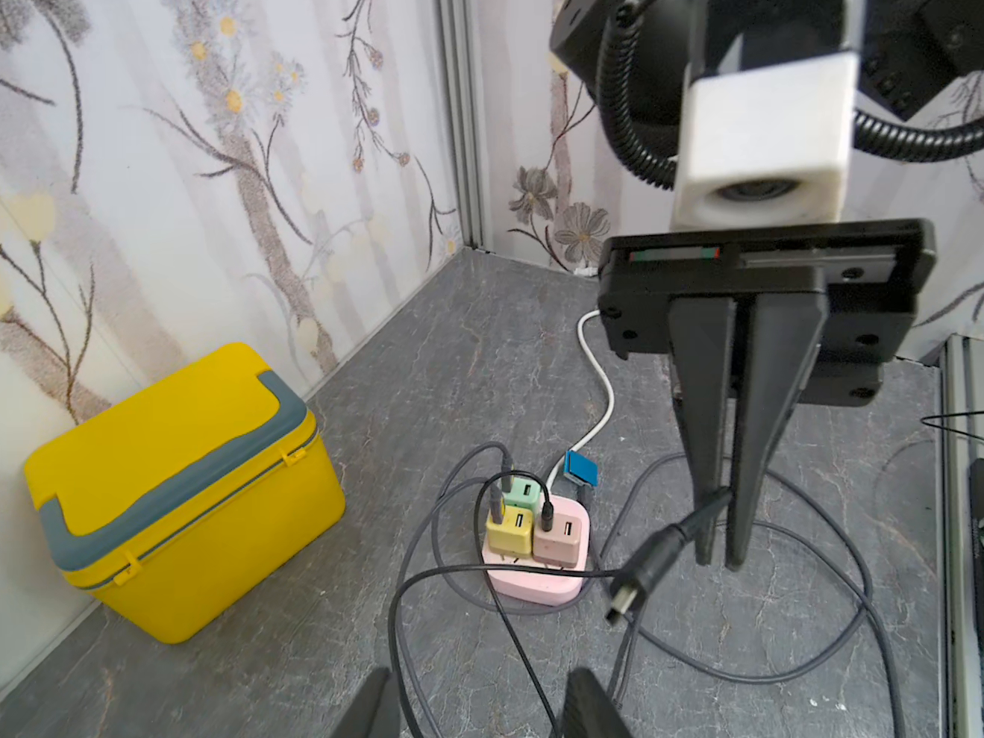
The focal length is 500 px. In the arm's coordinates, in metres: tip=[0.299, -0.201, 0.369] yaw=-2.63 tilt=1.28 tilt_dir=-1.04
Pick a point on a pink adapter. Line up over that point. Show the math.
Pink adapter: pixel (562, 544)
Going straight down, the gripper lands: below the picture
Offset right in the picture ≈ 0.053 m
Offset up in the picture ≈ 0.204 m
Picture right, in the arm's axes = (cos(yaw), sin(yaw)) = (cos(-2.63), sin(-2.63)) = (-0.872, -0.490)
Picture up, in the arm's axes = (-sin(yaw), cos(yaw)) = (0.490, -0.872)
Move = offset right · picture right + offset up · picture up = 0.053 · (-0.872, -0.490) + 0.204 · (0.490, -0.872) = (0.054, -0.204) m
New position = tip + move = (0.299, -0.201) + (0.054, -0.204) = (0.353, -0.405) m
Length of the move = √(0.054² + (-0.204)²) = 0.211 m
Lined up before moving (within 0.02 m)? 0.211 ≥ 0.02, so no
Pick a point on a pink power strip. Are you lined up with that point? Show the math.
Pink power strip: pixel (537, 588)
Going straight down, the gripper lands: below the picture
Offset right in the picture ≈ 0.030 m
Offset up in the picture ≈ 0.188 m
Picture right, in the arm's axes = (cos(yaw), sin(yaw)) = (cos(-2.63), sin(-2.63)) = (-0.872, -0.490)
Picture up, in the arm's axes = (-sin(yaw), cos(yaw)) = (0.490, -0.872)
Move = offset right · picture right + offset up · picture up = 0.030 · (-0.872, -0.490) + 0.188 · (0.490, -0.872) = (0.066, -0.179) m
New position = tip + move = (0.299, -0.201) + (0.066, -0.179) = (0.365, -0.380) m
Length of the move = √(0.066² + (-0.179)²) = 0.191 m
Lined up (within 0.02 m)? 0.191 ≥ 0.02, so no
